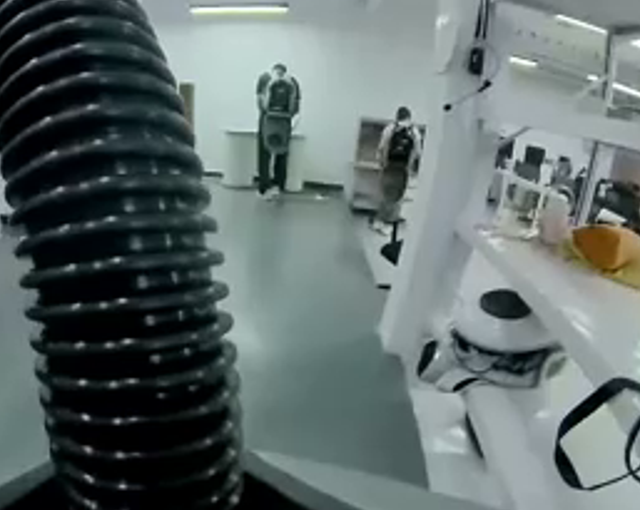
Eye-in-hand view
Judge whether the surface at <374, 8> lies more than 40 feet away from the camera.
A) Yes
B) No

B

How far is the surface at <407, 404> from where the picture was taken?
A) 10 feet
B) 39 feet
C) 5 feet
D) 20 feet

C

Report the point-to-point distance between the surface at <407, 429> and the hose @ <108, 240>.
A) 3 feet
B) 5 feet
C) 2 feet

B

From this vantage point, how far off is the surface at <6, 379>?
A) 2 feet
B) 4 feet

B

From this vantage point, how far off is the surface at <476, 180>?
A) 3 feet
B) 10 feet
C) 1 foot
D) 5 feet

D

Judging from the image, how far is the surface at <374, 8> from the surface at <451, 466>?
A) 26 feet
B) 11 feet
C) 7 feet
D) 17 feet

D

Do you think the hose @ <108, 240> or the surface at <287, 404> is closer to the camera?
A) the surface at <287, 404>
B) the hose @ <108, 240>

B

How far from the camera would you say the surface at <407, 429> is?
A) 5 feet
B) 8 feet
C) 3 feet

A

